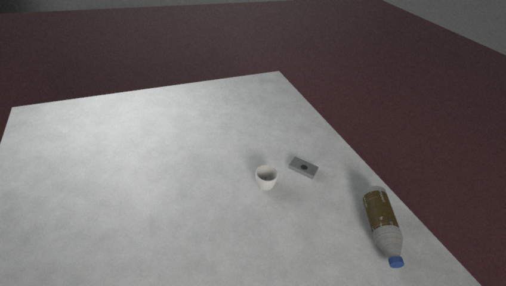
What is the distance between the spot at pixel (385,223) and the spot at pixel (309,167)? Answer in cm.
approx. 25.5 centimetres
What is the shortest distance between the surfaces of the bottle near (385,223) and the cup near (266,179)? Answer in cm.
approx. 23.1 centimetres
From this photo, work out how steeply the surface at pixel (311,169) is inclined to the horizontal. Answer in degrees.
approx. 0 deg
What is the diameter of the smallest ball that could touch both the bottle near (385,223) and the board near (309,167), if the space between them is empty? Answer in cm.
approx. 13.6 centimetres
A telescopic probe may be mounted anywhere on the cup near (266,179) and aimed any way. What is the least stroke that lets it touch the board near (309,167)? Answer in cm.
approx. 7.0 centimetres
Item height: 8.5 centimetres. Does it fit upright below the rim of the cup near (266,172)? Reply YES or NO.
NO
